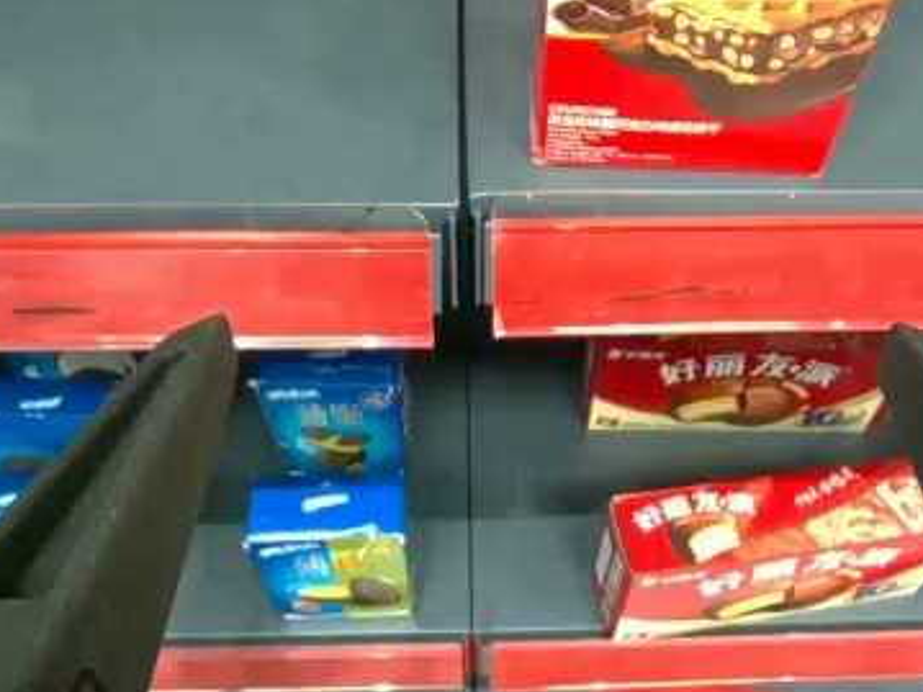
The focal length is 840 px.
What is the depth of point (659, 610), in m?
0.567
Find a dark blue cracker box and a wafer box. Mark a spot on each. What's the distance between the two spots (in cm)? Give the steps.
Dark blue cracker box: at (332, 394), depth ≈ 58.1 cm
Wafer box: at (716, 9), depth ≈ 23.8 cm
Difference in the image plane ≈ 21.5 cm
Depth difference = 58.1 - 23.8 = 34.3 cm
Distance = sqrt(difference in the image plane^2 + depth difference^2) = sqrt(21.5^2 + 34.3^2) = 40.5 cm
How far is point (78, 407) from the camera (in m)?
0.541
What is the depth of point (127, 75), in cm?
32.4
